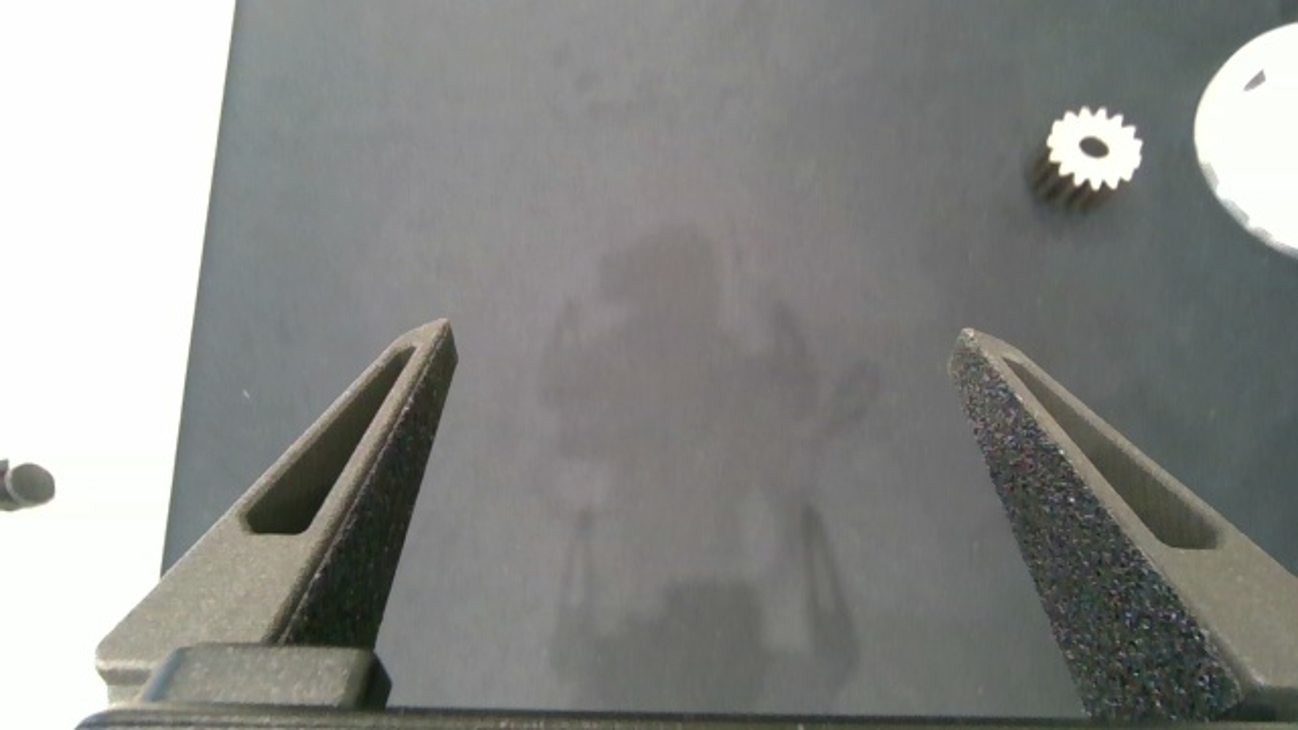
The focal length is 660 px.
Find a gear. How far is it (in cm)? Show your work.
Pixel: (1088, 161)
Opposite edges: (1047, 141), (1127, 180)
Size in pixels = √((1127 − 1047)² + (180 − 141)²) = 89 px
Real size ≈ 4.1 cm
Depth = focal length × real size / size in pixels = 660 × 4.1 / 89 = 30.4 cm
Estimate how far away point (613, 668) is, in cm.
29.3
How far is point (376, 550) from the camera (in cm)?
8.7
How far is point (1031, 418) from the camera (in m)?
0.099
